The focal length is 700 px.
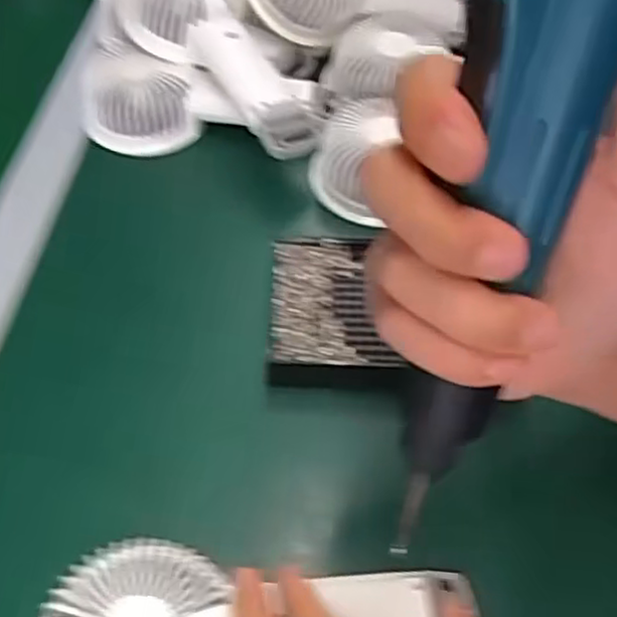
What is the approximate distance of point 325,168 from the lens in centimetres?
45.9

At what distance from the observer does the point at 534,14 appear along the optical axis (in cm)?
16.8

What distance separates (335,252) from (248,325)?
0.090m

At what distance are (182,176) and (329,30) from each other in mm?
152

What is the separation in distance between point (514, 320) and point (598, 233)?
40 mm

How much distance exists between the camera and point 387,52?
0.491 meters

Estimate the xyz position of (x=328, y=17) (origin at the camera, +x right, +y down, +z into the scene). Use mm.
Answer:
(12, -208, 504)

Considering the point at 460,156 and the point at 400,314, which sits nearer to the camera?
the point at 460,156

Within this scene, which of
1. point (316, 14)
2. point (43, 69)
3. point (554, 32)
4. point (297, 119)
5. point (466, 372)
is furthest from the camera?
point (43, 69)

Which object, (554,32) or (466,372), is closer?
(554,32)

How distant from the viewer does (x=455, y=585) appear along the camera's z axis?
310mm

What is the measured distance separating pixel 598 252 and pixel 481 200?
4.7 centimetres

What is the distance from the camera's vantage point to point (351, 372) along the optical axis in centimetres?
37.1

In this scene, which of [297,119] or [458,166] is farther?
[297,119]

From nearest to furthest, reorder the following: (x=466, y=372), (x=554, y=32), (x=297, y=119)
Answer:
(x=554, y=32) < (x=466, y=372) < (x=297, y=119)

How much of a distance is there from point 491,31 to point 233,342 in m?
0.319

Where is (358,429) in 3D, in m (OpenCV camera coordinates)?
(0.030, 0.077, 0.444)

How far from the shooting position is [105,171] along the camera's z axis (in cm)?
47.6

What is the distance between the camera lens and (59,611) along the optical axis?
270 mm

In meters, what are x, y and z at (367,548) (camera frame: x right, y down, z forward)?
(0.031, 0.130, 0.379)

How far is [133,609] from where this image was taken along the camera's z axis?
0.896 ft

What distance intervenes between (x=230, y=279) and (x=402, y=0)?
0.246 m

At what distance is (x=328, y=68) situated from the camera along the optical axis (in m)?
0.535
